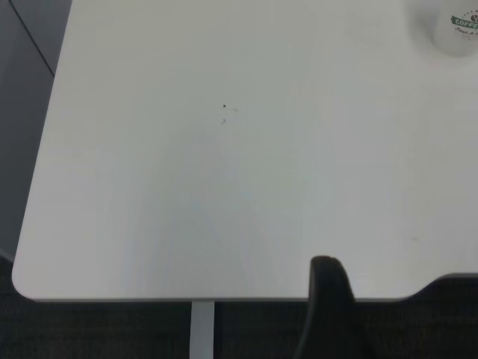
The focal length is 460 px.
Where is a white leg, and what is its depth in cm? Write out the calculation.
Location: (202, 329)
Edge pixels: (191, 329), (214, 330)
Size in pixels = sqrt((214 - 191)^2 + (330 - 329)^2) = 23 px
Real size ≈ 6.4 cm
Depth = focal length * real size / size in pixels = 460 * 6.4 / 23 = 128.0 cm
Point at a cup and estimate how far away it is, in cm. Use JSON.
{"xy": [457, 31], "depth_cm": 55.7}
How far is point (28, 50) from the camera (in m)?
1.017
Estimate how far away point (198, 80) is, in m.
0.582
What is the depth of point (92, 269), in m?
0.480
